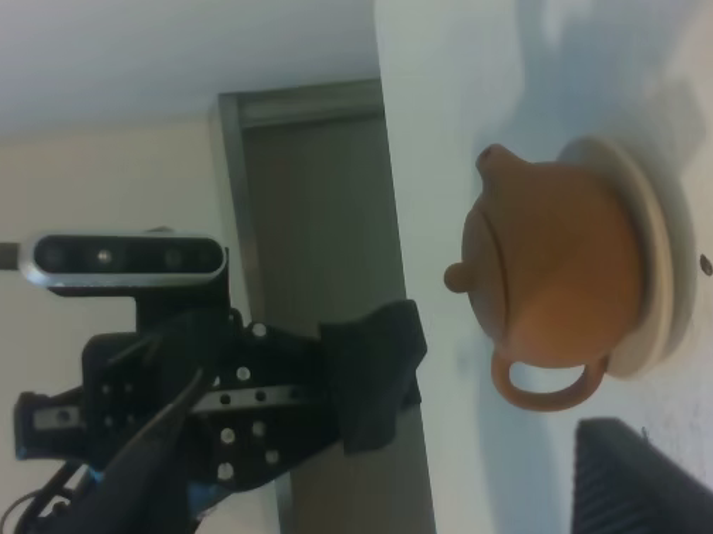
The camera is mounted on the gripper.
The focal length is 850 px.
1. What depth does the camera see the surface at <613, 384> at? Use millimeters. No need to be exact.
359
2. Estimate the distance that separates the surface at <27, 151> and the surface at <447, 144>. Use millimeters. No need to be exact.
537
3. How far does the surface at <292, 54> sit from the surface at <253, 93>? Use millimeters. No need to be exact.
150
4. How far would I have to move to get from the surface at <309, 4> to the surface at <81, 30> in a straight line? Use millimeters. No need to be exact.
170
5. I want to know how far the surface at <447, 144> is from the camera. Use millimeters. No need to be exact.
547
